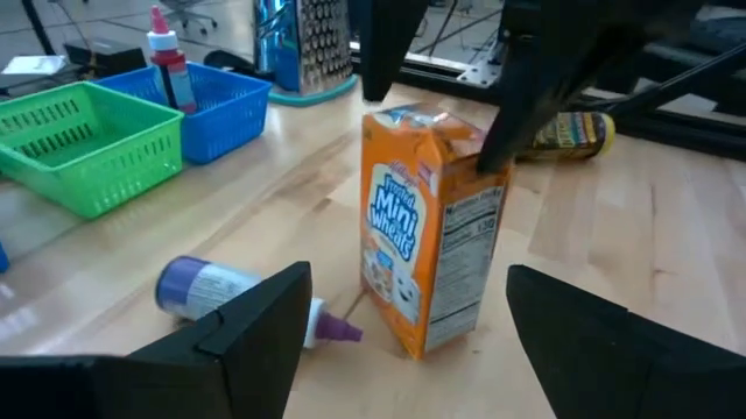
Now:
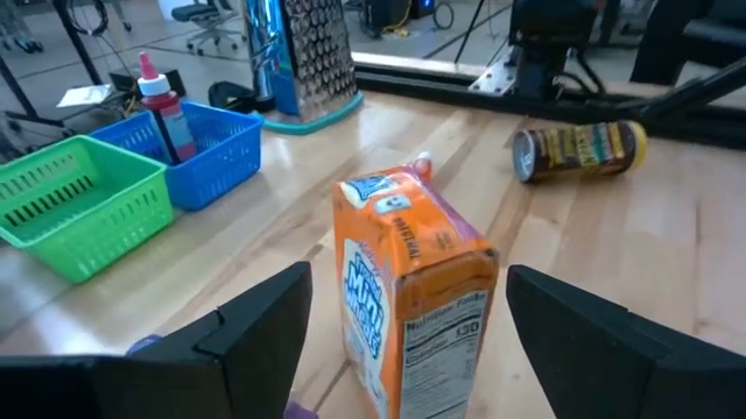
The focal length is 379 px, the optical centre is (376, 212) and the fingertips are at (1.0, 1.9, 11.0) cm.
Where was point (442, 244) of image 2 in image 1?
[472, 144]
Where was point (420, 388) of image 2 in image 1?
[449, 278]
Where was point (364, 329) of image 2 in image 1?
[394, 240]
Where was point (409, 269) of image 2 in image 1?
[449, 159]
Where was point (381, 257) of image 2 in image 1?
[416, 165]
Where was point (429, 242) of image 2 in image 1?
[462, 141]
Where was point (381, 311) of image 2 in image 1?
[415, 214]
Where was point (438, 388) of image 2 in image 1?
[462, 282]
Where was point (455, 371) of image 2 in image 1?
[474, 267]
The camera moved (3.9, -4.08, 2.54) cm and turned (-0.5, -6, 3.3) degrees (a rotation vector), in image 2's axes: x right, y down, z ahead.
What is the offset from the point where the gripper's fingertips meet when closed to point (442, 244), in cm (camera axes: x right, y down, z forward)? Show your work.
Match in image 1: (472, 144)
Lens distortion: small
With the camera's turn undone = (472, 144) rotated by (0.5, 6, -3.3) degrees = (511, 132)
Disparity in y = 132 − 244 = -112 px
Pixels from centre = 132 − 212 = -80 px
Depth = (focal length × move down − pixels from centre × move ahead) / disparity = (379 × (-4.08) − (-80) × 2.54) / (-112) = (-1546.32 − (-203.2)) / (-112) = -1343.12 / (-112) = 12.0 cm
Right of the camera = (x − centre x) × depth / focal length = (442 − 376) × 12.0 / 379 = 2.1 cm
Down from the camera = (y − centre y) × depth / focal length = (244 − 212) × 12.0 / 379 = 1.0 cm
Offset = (right, down, depth) − fingertips = (2.1, 1.0, 12.0) − (1.0, 1.9, 11.0) = (1.1, -0.9, 1.0) cm
Would closing now pinch that exact spot? maybe
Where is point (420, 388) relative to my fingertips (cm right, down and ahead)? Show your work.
Match in image 1: (449, 278)
Lens distortion: small
With the camera's turn undone = (449, 278) rotated by (0.5, 6, -3.3) degrees = (495, 271)
Disparity in y = 271 − 388 = -117 px
Pixels from centre = 271 − 212 = 59 px
Depth = (focal length × move down − pixels from centre × move ahead) / disparity = (379 × (-4.08) − 59 × 2.54) / (-117) = (-1546.32 − 149.86) / (-117) = -1696.18 / (-117) = 14.5 cm
Right of the camera = (x − centre x) × depth / focal length = (420 − 376) × 14.5 / 379 = 1.7 cm
Down from the camera = (y − centre y) × depth / focal length = (388 − 212) × 14.5 / 379 = 6.7 cm
Offset = (right, down, depth) − fingertips = (1.7, 6.7, 14.5) − (1.0, 1.9, 11.0) = (0.7, 4.8, 3.5) cm
Would closing now pinch that exact spot? no
